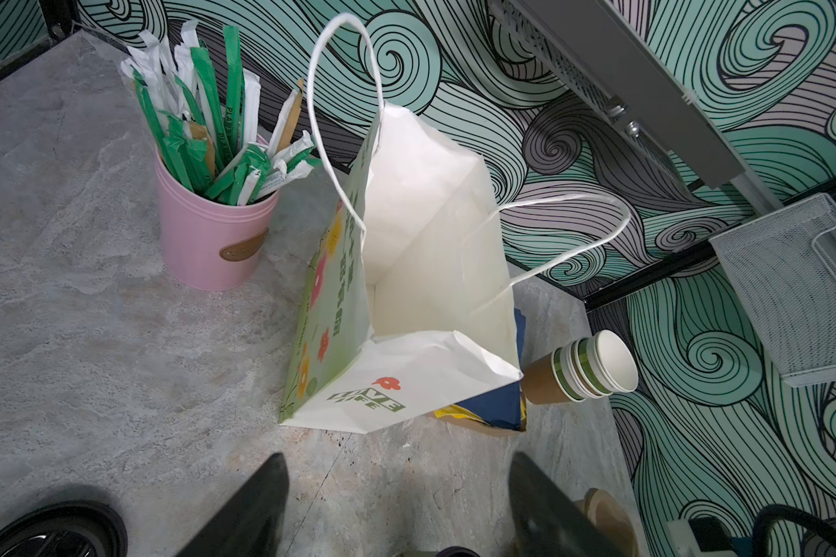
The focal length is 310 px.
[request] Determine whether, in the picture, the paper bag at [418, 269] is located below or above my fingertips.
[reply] above
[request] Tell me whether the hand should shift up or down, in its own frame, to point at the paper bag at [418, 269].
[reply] down
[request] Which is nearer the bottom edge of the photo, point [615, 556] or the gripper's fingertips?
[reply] point [615, 556]
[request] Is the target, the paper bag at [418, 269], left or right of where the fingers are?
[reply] right
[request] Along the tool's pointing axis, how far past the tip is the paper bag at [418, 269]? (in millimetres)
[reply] 288 mm
